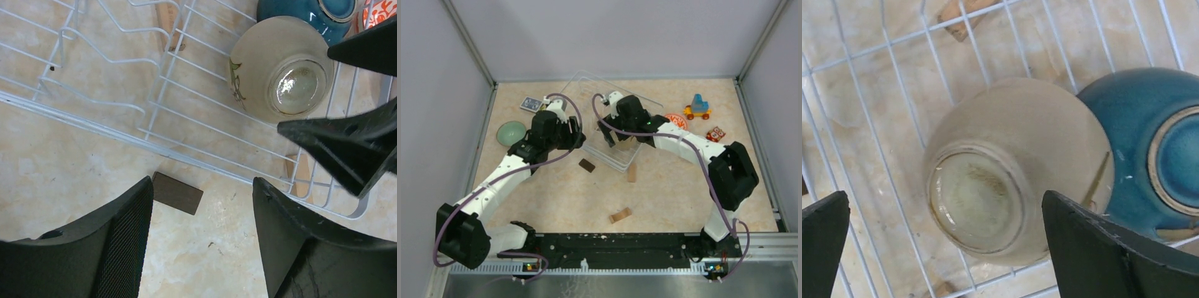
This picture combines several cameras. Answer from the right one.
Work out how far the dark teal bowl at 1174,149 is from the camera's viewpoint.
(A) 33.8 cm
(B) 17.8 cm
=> (B)
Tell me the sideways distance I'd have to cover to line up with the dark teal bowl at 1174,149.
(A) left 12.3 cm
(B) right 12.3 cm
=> (B)
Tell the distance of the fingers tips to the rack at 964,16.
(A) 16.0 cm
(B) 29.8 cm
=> (A)
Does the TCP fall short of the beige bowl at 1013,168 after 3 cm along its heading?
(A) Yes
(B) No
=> (B)
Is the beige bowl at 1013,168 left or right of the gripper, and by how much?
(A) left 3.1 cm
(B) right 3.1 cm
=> (B)
